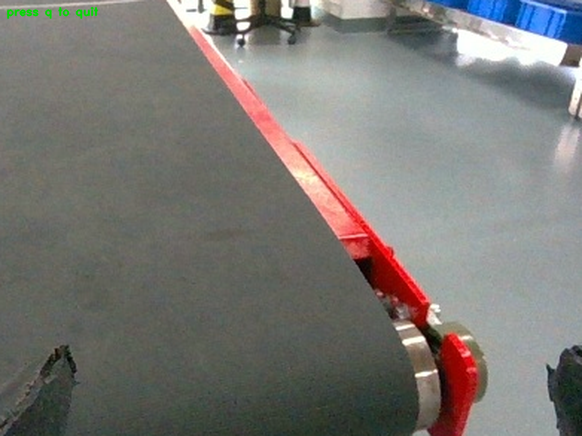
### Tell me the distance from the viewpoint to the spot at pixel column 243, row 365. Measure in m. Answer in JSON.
{"estimate_m": 0.408}

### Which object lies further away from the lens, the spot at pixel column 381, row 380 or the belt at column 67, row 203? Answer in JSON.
{"estimate": "belt at column 67, row 203"}

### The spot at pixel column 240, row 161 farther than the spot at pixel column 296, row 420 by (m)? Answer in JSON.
{"estimate_m": 0.293}

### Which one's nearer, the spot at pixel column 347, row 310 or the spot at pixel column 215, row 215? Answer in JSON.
{"estimate": "spot at pixel column 347, row 310"}

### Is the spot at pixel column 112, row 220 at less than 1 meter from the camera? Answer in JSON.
{"estimate": true}

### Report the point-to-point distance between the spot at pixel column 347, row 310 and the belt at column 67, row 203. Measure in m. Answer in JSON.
{"estimate_m": 0.309}

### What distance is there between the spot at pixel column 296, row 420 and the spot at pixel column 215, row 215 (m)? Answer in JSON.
{"estimate_m": 0.242}

